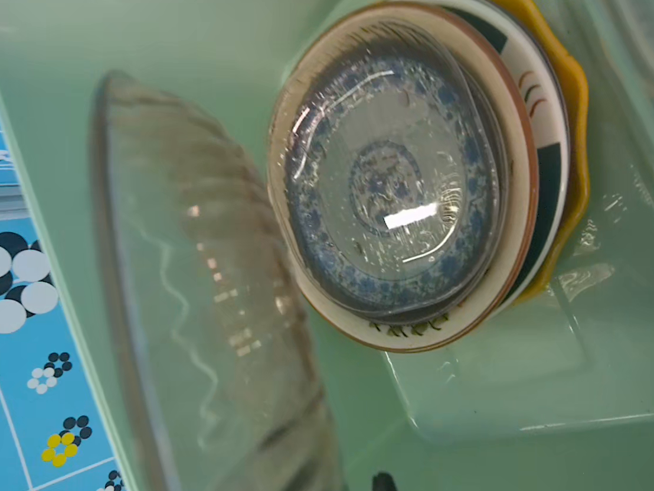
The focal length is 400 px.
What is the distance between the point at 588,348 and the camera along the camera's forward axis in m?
0.218

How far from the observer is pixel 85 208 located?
22.9 cm

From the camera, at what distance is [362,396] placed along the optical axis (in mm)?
292

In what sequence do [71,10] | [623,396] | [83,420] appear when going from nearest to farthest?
[623,396] < [71,10] < [83,420]

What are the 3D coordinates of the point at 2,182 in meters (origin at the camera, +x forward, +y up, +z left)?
(0.595, 0.083, 0.466)

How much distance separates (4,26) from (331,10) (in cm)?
19.5

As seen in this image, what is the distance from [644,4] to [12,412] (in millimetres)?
805

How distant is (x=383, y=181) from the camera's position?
0.244 metres

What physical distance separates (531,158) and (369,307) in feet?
0.414

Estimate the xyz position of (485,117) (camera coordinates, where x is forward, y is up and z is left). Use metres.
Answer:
(0.188, 0.056, -0.075)

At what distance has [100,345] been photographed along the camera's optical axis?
211 millimetres

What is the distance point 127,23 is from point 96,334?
0.561ft

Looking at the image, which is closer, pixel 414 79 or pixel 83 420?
pixel 414 79

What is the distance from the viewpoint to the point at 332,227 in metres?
0.274

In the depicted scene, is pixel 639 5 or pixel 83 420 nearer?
pixel 639 5

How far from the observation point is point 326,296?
269 millimetres

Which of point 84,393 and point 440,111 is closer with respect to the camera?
point 440,111

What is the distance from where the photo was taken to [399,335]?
0.238 metres

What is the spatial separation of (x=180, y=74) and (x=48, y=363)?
1.842ft

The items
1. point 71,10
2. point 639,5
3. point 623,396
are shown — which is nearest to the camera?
point 639,5

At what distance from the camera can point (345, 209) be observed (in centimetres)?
26.6

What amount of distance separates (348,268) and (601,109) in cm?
16.3

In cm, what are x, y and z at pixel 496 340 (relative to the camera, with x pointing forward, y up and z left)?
(25.4, -5.9, -11.2)
